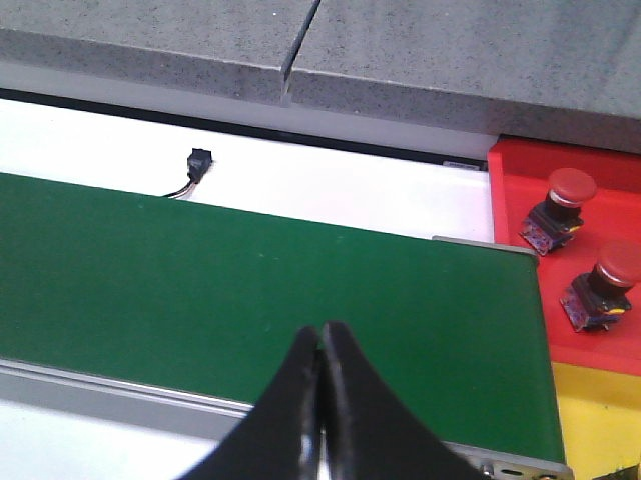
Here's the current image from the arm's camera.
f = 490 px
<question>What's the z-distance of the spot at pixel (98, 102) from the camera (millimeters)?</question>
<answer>571mm.</answer>
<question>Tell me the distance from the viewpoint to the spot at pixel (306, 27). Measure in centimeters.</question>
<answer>53.6cm.</answer>
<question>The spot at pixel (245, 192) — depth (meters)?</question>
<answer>0.497m.</answer>
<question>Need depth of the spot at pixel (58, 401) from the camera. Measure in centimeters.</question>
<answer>32.6cm.</answer>
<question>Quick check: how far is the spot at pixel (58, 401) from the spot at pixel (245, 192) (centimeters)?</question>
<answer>24.7cm.</answer>
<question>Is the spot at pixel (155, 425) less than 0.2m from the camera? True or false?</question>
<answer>False.</answer>
